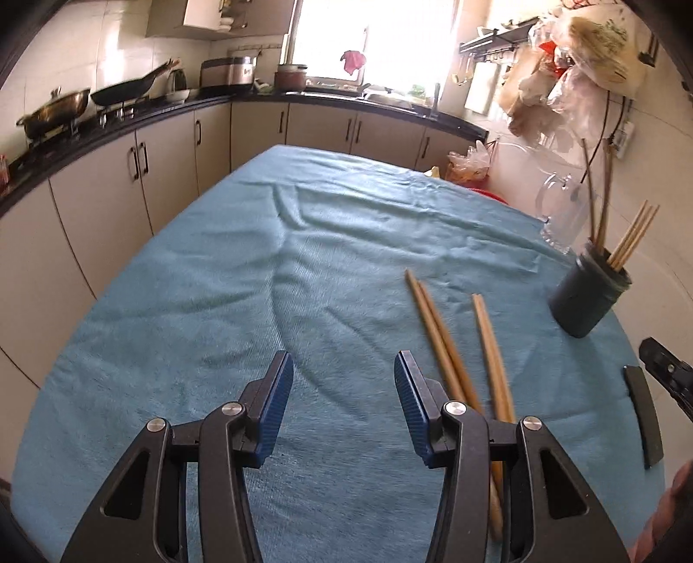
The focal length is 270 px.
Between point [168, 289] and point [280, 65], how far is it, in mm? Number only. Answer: 1837
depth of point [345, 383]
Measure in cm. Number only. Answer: 15.9
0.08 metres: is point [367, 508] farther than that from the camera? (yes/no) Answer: Yes
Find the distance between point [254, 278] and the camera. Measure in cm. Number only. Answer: 21.0
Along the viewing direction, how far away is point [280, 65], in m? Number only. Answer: 1.252
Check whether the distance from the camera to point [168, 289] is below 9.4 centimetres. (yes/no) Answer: No
